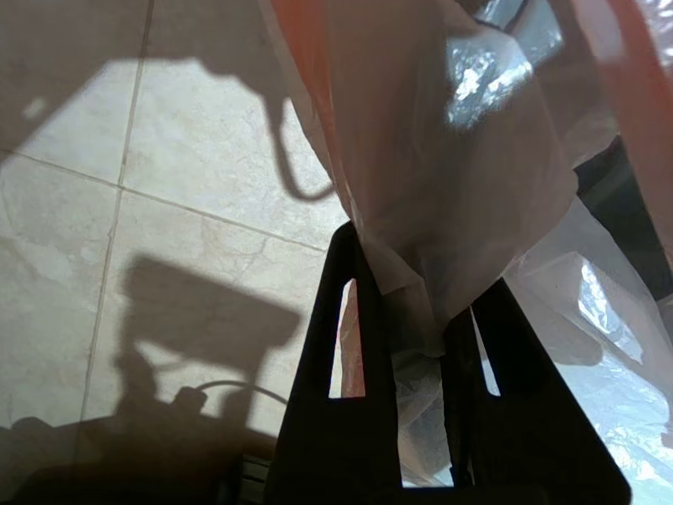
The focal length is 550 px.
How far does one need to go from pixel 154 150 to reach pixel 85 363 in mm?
228

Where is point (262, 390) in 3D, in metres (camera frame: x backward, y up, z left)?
(-0.518, -0.132, 0.070)

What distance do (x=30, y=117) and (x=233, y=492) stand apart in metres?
0.35

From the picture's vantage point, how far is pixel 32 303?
471 millimetres

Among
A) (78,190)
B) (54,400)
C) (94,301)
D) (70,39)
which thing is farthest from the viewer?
(54,400)

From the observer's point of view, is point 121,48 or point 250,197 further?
point 250,197

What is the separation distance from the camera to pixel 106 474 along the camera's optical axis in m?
0.58

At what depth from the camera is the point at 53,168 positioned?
0.41m

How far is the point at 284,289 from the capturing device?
0.46 metres

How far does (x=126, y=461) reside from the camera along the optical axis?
57.0 cm

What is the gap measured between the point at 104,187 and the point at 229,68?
136mm

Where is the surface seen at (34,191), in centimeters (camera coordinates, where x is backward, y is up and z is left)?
(-41.9, 4.6, 22.9)

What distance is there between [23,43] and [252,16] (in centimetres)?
15.3

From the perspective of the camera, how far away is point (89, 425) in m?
0.55

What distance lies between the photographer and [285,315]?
47.3 centimetres

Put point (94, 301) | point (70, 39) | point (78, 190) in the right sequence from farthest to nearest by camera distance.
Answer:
1. point (94, 301)
2. point (78, 190)
3. point (70, 39)

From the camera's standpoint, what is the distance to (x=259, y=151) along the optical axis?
399 mm

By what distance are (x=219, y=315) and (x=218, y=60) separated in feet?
0.70

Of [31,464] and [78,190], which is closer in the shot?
[78,190]

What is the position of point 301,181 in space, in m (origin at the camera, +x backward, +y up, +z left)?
(-0.411, 0.053, 0.026)

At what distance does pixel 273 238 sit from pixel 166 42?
0.16 metres

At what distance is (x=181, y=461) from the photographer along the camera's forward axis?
1.872 ft

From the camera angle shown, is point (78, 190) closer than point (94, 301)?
Yes
